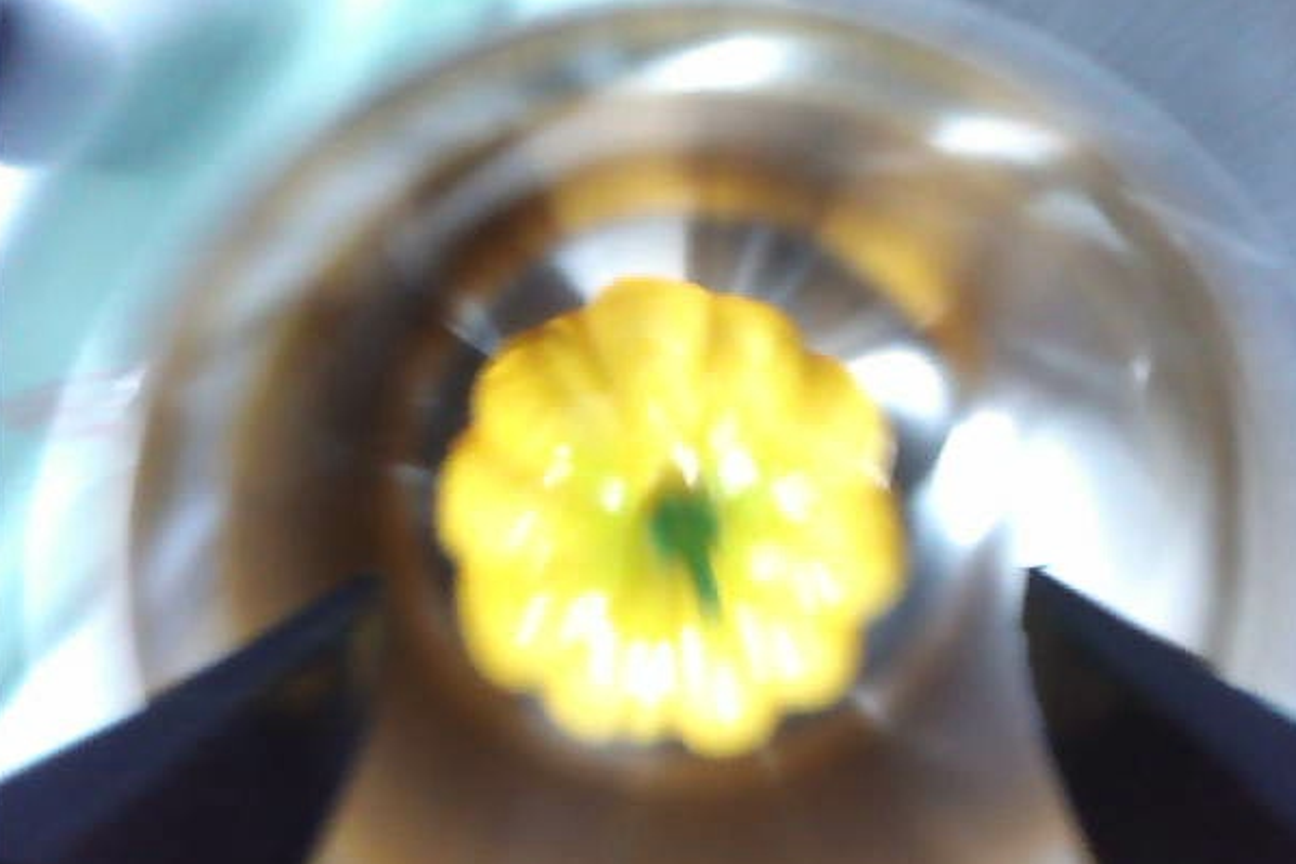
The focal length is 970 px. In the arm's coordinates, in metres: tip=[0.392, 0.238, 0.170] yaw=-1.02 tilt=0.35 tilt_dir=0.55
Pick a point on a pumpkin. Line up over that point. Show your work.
Pumpkin: pixel (672, 542)
Going straight down, the gripper lands at: (704, 551)
Gap right in the picture ~ -0.005 m
Gap up in the picture ~ 0.002 m
Picture right, in the arm's axes = (cos(yaw), sin(yaw)) = (cos(-1.02), sin(-1.02)) = (0.523, -0.852)
Picture up, in the arm's axes = (-sin(yaw), cos(yaw)) = (0.852, 0.523)
Move = gap right * picture right + gap up * picture up = -0.005 * (0.523, -0.852) + 0.002 * (0.852, 0.523) = (-0.001, 0.005) m
Target = tip + move = (0.392, 0.238) + (-0.001, 0.005) = (0.391, 0.243) m
Distance to move = sqrt((-0.001)**2 + 0.005**2) = 0.005 m
Lined up to begin with (within 0.02 m)? 0.005 < 0.02, so yes
